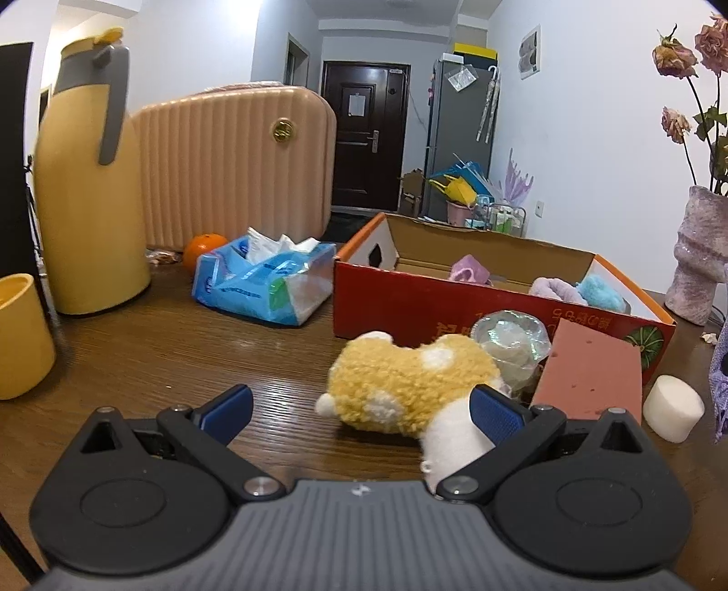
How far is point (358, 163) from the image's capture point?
4.339 m

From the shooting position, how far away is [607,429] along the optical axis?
74mm

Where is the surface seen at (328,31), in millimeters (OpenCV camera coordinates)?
(-452, -3605, 3427)

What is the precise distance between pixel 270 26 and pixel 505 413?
3245mm

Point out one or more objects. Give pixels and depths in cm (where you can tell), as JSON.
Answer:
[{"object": "box", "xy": [409, 304], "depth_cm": 26.7}, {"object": "yellow thermos", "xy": [86, 181], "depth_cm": 23.5}, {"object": "tissue pack", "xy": [264, 277], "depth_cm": 30.7}, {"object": "pink sponge block", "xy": [591, 372], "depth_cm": 17.0}, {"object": "white foam cylinder", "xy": [674, 409]}, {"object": "clear wrapped ball", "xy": [509, 337]}]

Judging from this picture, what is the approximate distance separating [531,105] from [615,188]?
3.640 ft

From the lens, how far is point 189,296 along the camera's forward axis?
1.137 ft

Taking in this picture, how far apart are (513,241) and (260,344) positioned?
0.357m

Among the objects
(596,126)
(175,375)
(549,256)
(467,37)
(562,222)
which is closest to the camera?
(175,375)

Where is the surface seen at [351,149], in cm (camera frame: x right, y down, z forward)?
(-14.7, -207.4, 426.3)

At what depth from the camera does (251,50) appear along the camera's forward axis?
1.977m

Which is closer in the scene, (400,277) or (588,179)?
(400,277)

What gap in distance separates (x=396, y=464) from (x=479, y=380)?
0.068 meters

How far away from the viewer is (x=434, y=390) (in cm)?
17.4

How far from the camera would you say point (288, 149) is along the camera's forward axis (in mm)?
375

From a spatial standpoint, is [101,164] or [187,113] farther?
[187,113]

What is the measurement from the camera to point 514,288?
1.449ft

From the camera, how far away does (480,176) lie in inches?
85.07
